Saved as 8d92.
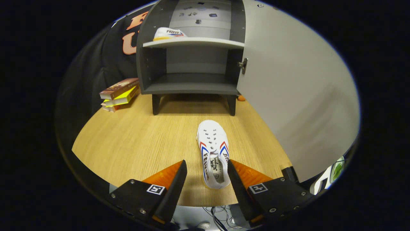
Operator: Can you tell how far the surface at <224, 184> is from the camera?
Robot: I'd say 16.1 centimetres.
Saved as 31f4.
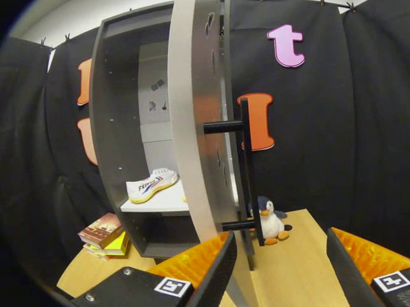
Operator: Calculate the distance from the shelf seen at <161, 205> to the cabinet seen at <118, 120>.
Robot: Looks like 32.1 centimetres.
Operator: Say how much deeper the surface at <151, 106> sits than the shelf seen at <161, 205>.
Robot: The surface at <151, 106> is 23.7 centimetres farther back.
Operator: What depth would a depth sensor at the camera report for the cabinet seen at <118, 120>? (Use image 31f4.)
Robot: The camera is 61.5 centimetres from the cabinet seen at <118, 120>.
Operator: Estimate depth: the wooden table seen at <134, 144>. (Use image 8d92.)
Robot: 27.5 centimetres or so.
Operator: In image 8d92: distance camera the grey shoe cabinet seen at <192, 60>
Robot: Its depth is about 47.0 centimetres.
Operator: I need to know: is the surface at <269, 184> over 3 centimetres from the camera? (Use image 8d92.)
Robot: yes
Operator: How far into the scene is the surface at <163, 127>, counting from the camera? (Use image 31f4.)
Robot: Somewhere near 77.4 centimetres.
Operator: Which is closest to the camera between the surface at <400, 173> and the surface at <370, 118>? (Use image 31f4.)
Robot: I'd say the surface at <400, 173>.
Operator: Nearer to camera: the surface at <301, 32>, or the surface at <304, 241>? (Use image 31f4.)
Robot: the surface at <304, 241>
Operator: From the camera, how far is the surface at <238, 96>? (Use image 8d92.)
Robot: I'd estimate 52.6 centimetres.
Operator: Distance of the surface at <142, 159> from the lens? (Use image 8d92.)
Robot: The camera is 24.0 centimetres from the surface at <142, 159>.
